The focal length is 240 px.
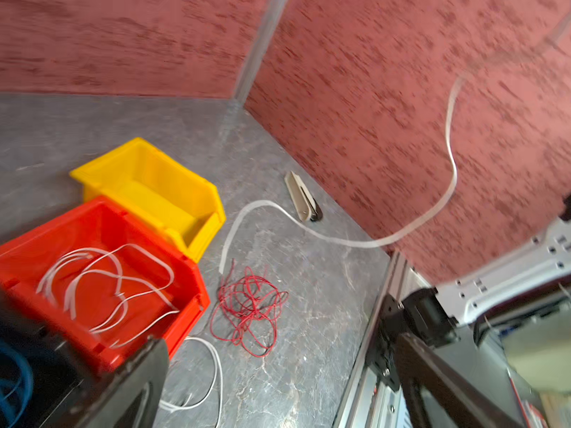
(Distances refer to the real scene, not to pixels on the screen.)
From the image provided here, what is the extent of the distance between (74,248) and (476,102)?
80.5cm

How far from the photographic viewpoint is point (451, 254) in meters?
0.696

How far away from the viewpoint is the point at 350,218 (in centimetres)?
74.7

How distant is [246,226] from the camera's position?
19.47 inches

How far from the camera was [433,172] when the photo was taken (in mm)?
655

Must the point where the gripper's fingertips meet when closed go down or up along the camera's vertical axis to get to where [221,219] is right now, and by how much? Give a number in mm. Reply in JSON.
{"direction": "up", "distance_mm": 41}

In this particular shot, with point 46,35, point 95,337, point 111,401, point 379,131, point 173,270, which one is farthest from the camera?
point 379,131

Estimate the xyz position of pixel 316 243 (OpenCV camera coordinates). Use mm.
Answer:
(73, 66, 580)

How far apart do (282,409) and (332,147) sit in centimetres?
65.0

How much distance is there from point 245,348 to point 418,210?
601mm

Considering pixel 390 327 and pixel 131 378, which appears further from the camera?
pixel 390 327

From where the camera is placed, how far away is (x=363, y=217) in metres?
0.794

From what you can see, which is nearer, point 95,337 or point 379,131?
point 95,337

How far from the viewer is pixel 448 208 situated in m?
0.663

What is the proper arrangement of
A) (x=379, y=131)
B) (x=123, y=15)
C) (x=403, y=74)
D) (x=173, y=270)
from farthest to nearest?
(x=379, y=131) → (x=403, y=74) → (x=123, y=15) → (x=173, y=270)

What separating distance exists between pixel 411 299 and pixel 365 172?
408 mm

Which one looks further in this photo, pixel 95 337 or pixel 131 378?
pixel 95 337

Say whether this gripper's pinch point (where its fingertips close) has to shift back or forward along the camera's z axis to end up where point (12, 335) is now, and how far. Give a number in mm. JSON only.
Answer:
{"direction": "forward", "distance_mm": 97}

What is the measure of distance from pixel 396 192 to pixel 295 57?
49.4 cm

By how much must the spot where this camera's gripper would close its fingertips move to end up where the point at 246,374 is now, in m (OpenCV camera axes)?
(-0.051, 0.153, 0.229)

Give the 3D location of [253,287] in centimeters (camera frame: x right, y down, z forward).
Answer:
(-5.5, 11.9, 41.6)

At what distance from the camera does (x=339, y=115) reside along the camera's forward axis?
73.0cm

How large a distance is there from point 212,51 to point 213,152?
30.2 cm

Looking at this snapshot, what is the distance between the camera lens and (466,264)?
68.4 centimetres

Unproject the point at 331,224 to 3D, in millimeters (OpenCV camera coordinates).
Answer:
(125, 27, 666)

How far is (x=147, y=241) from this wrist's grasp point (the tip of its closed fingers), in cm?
25.8

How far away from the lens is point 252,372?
331 millimetres
